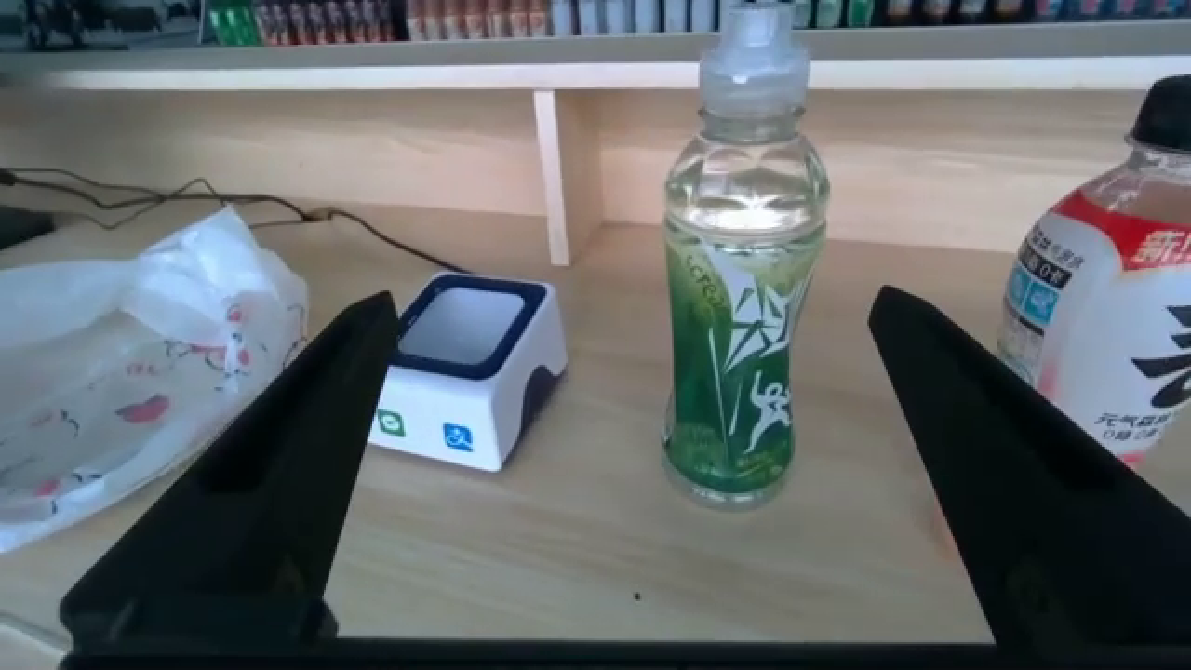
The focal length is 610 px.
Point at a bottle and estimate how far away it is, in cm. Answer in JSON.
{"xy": [747, 179], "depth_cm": 21.5}
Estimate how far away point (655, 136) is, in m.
0.53
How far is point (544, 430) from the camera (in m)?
0.36
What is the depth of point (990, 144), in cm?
44.7
